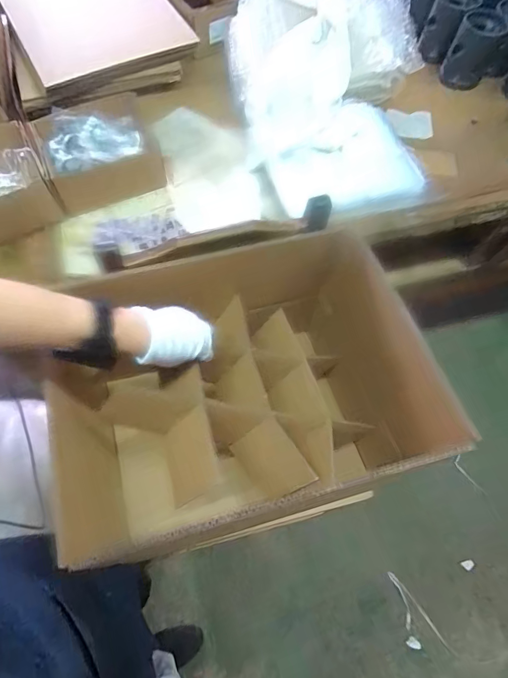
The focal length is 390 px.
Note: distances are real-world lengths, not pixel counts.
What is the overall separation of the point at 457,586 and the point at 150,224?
1.491 metres

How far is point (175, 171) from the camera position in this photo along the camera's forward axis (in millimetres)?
789

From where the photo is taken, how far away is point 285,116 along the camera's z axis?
2.554 ft

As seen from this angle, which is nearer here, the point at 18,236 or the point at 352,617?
the point at 18,236

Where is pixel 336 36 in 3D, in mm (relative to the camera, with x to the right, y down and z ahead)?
(162, -604, 807)

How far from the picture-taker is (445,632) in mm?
1319

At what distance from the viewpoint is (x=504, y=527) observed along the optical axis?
4.385 ft

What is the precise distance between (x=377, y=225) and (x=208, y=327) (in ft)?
1.360

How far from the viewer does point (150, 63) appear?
0.828 m

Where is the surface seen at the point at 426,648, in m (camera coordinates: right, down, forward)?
(0.534, 0.966, 1.252)

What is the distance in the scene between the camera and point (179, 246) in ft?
1.858

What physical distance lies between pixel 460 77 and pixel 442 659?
164.1 cm

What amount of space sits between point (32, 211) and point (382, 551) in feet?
4.777

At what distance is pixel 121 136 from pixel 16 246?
28.6 cm

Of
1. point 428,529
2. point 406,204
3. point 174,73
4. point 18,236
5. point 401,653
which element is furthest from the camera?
point 428,529

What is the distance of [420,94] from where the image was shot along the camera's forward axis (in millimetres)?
1004

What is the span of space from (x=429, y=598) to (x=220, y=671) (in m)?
0.727

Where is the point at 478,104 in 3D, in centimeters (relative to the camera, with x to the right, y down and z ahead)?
(51.3, -54.1, 95.4)

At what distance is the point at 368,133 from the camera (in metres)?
0.794

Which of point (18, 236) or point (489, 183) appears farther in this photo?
point (489, 183)

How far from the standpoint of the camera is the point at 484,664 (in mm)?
1330

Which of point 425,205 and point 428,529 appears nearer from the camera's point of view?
point 425,205

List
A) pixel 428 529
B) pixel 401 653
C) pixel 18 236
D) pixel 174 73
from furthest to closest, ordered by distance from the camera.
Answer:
pixel 428 529
pixel 401 653
pixel 174 73
pixel 18 236
